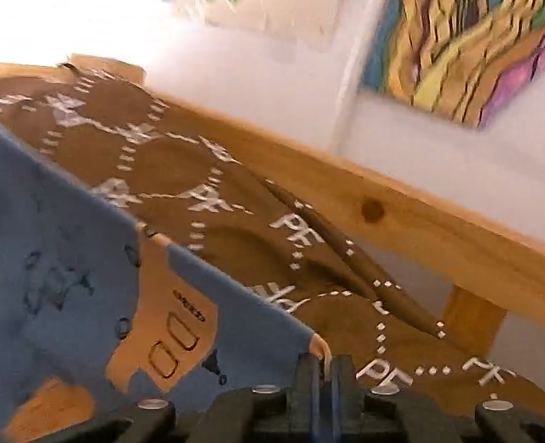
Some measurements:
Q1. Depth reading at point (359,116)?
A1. 0.496 m or so.

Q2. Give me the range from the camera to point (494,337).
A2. Depth: 0.365 m.

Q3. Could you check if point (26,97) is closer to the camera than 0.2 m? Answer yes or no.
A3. No

